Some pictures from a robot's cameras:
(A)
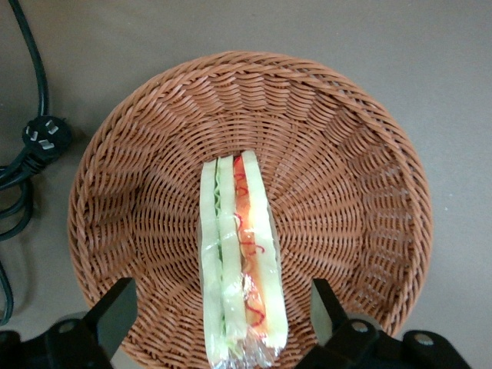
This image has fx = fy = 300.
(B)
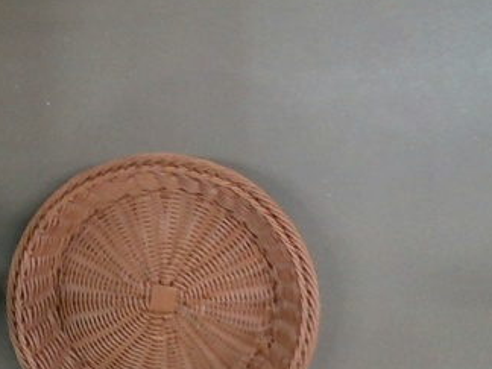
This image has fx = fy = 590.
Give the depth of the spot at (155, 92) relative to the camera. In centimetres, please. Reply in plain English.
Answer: The estimated depth of the spot at (155, 92) from the camera is 57.6 cm.
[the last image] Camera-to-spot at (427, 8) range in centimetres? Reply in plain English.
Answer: The range from the camera to the spot at (427, 8) is 58.1 cm.
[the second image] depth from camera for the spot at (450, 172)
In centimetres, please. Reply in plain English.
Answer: The camera is separated from the spot at (450, 172) by 60.0 cm.
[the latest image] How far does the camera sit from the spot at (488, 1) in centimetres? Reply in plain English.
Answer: The estimated depth of the spot at (488, 1) from the camera is 58.3 cm.
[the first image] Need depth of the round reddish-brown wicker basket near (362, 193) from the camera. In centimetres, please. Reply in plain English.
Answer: The camera sees the round reddish-brown wicker basket near (362, 193) at a depth of 27.1 cm.
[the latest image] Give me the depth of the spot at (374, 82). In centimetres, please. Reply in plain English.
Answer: The spot at (374, 82) sits 58.6 cm from the camera.
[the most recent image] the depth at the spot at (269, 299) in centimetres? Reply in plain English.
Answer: The distance between the camera and the spot at (269, 299) comes out to 58.7 cm.
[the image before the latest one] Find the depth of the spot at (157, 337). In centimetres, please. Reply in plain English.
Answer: From the look of it, the spot at (157, 337) is 27.5 cm from the camera.
